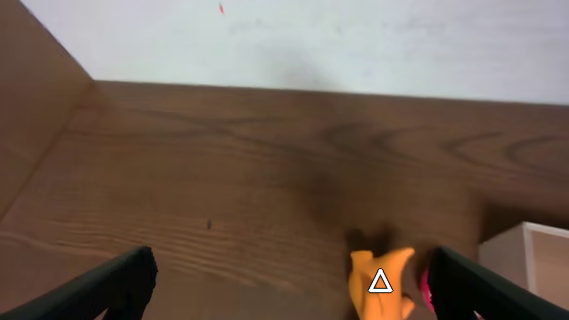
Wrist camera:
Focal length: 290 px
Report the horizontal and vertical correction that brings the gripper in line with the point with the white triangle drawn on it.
10.5 cm right, 18.8 cm down
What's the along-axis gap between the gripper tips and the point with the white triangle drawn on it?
15.8 cm
